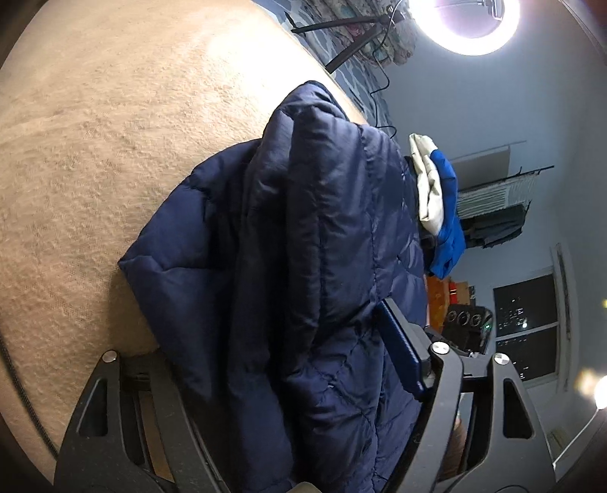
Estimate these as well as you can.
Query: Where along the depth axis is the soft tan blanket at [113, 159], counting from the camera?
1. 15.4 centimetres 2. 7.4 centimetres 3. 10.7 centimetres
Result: 2
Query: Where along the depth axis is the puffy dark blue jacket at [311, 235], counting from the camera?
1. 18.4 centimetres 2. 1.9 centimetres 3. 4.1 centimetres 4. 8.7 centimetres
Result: 4
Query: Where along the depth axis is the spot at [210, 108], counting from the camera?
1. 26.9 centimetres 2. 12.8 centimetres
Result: 2
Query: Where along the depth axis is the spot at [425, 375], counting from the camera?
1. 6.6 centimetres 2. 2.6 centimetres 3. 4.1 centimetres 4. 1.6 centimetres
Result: 1
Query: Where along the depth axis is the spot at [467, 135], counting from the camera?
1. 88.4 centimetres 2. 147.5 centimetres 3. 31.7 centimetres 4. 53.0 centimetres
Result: 2
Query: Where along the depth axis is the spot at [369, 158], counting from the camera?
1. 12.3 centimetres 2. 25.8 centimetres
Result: 1
